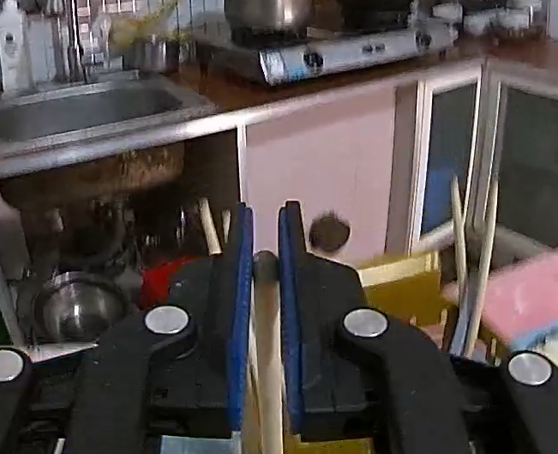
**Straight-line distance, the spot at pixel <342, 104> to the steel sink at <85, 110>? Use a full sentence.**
The segment joining the spot at pixel <342, 104> and the steel sink at <85, 110> has a length of 63.7 cm.

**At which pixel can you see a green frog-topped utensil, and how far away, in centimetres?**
I don't see the green frog-topped utensil anywhere in the frame.

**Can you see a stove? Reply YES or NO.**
YES

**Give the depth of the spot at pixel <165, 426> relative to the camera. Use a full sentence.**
The z-distance from the camera to the spot at pixel <165, 426> is 7.4 cm.

